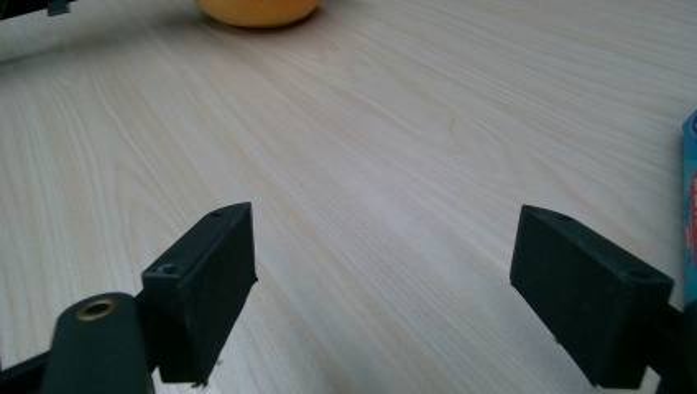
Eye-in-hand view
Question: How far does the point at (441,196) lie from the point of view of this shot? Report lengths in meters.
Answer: The depth is 0.184 m.

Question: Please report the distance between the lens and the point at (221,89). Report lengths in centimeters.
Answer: That's 27.2 cm.

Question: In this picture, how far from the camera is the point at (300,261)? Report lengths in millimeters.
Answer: About 164 mm.

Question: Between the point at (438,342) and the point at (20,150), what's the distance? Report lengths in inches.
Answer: I get 11.4 in.

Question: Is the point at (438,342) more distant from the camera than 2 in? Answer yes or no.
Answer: Yes

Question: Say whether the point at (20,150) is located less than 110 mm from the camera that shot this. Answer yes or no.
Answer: No

